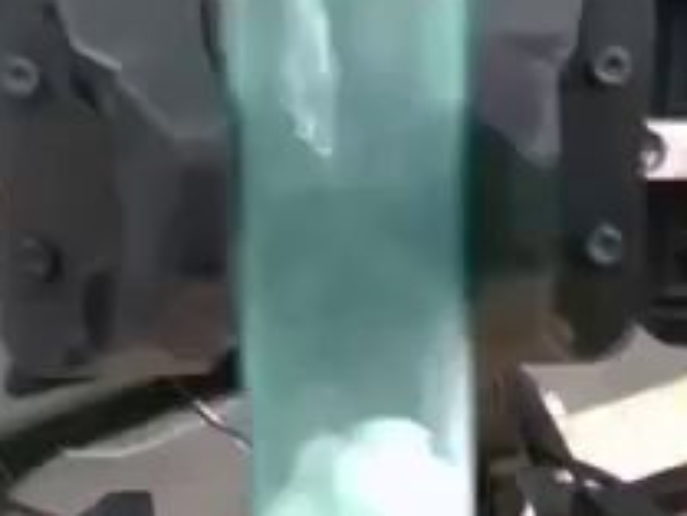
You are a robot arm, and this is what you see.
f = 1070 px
Which is the more distant of the spot at (333, 271) and the spot at (645, 458)?
(1) the spot at (645, 458) (2) the spot at (333, 271)
1
The spot at (445, 47) to the spot at (330, 481), how far?
(1) 23 mm (2) 5 mm (3) 11 mm (4) 48 mm
4
The spot at (330, 481) or the spot at (678, 225): which one is farther away from the camera?
(1) the spot at (330, 481) (2) the spot at (678, 225)
2
I want to know how far the spot at (678, 225) is from the spot at (412, 27).
(1) 74 mm (2) 36 mm (3) 17 mm (4) 8 mm
1
